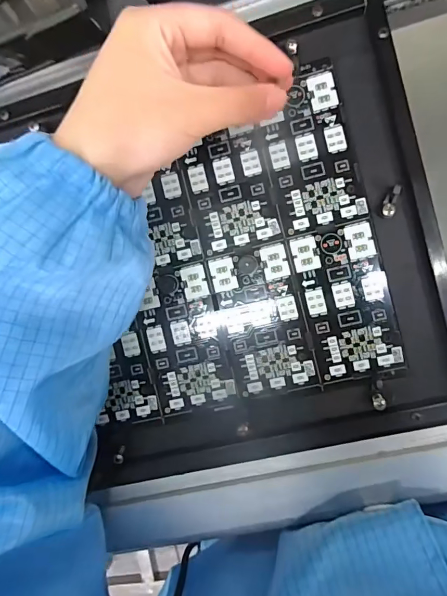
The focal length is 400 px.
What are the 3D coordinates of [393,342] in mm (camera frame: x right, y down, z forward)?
(110, 29, 256)

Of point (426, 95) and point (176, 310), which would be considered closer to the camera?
point (176, 310)

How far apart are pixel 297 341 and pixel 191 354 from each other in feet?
0.243

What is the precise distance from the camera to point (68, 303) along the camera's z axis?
194 mm

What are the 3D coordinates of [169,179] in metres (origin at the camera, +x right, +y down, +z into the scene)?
(-0.036, -0.081, 0.273)

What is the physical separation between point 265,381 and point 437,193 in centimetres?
23.9

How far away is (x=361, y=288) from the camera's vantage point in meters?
0.256

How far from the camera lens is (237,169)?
26.4cm

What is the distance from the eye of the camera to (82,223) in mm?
170

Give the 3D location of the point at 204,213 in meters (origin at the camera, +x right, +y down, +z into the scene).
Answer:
(-0.012, -0.057, 0.271)

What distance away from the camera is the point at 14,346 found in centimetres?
18.0

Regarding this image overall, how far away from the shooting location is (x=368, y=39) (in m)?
0.235

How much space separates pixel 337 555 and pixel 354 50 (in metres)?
0.294

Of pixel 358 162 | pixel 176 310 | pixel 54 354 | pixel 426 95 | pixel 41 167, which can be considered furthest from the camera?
pixel 426 95

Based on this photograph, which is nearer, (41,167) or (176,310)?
(41,167)

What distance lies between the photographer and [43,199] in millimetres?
162

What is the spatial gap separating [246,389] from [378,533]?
0.110 meters

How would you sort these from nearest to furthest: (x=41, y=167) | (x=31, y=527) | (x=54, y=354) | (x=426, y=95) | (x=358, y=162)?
1. (x=41, y=167)
2. (x=54, y=354)
3. (x=31, y=527)
4. (x=358, y=162)
5. (x=426, y=95)

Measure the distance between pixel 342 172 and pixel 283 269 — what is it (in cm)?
7.3

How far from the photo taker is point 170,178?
0.273m

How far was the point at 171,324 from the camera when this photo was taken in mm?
285

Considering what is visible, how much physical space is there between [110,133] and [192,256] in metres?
0.116

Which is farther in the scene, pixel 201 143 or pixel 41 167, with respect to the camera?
pixel 201 143
